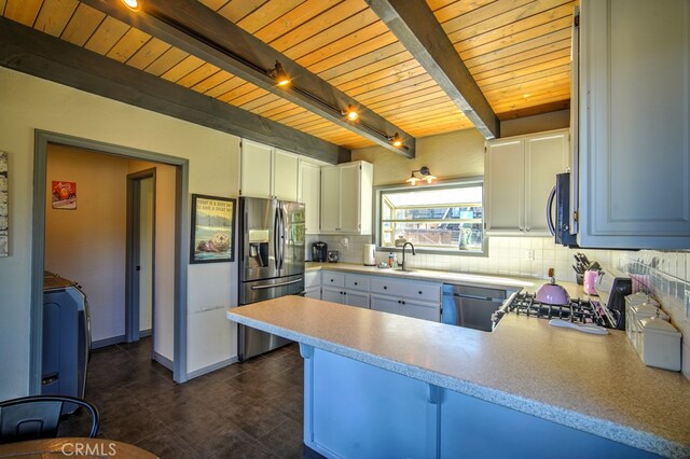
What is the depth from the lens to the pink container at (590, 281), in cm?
244.5
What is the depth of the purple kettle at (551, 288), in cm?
197.7
